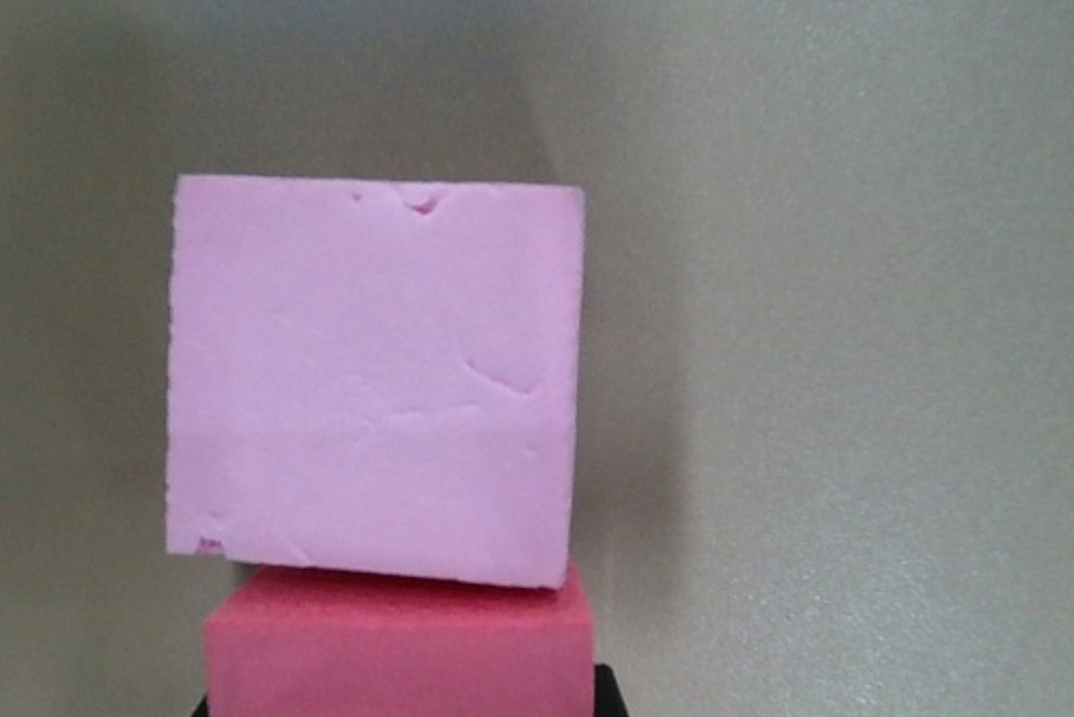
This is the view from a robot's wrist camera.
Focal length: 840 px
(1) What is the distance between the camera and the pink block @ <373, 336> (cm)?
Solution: 12.5 cm
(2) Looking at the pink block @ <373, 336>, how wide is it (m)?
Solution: 0.063 m
